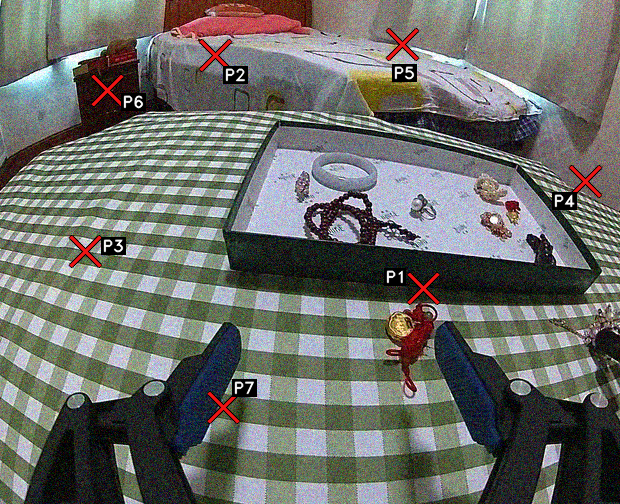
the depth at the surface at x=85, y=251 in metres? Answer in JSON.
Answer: {"value_m": 0.205}
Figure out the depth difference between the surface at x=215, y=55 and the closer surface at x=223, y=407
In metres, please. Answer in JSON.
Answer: {"value_m": 0.720}
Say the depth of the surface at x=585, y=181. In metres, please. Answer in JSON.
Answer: {"value_m": 1.121}
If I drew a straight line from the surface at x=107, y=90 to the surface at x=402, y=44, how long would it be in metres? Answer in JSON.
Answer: {"value_m": 2.004}
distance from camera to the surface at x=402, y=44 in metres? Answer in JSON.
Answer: {"value_m": 1.644}
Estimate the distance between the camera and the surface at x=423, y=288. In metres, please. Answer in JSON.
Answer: {"value_m": 0.206}
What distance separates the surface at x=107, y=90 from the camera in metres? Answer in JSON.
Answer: {"value_m": 1.409}
